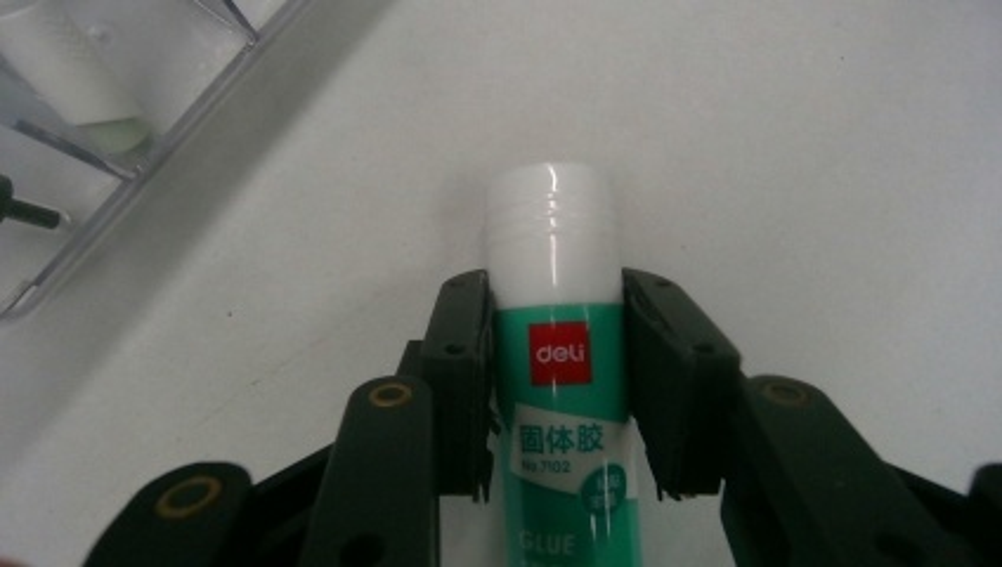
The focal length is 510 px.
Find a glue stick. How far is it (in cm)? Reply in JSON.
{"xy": [568, 473], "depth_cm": 7.4}
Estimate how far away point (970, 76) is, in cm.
12.3
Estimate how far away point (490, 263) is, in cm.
8.5
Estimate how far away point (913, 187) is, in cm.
12.0
